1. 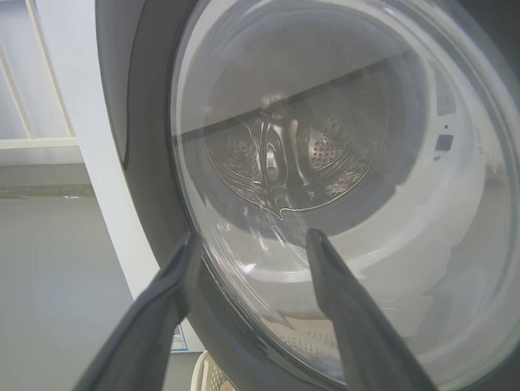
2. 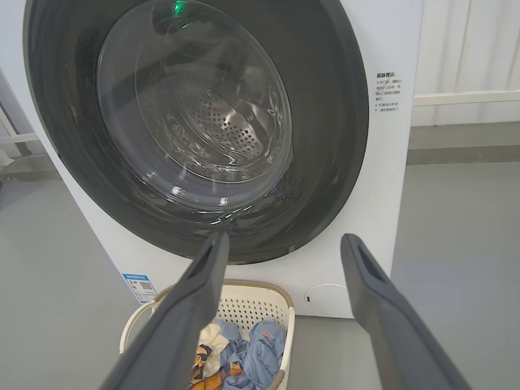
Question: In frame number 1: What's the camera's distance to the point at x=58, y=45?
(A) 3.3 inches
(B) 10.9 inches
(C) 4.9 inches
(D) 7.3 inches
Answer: B

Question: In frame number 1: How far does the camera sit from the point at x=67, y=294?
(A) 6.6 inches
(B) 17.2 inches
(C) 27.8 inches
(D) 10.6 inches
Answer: C

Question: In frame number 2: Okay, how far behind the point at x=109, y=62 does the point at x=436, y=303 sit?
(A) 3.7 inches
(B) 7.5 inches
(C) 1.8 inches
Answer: B

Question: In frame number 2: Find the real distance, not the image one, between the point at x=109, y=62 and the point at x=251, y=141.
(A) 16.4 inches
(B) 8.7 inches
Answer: B

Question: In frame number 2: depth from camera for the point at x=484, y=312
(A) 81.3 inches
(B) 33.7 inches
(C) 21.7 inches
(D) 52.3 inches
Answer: C

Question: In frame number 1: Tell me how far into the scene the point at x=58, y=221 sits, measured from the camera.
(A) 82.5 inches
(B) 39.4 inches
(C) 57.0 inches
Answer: B

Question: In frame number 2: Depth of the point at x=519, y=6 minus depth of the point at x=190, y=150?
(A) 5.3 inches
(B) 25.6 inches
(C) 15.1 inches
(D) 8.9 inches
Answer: C

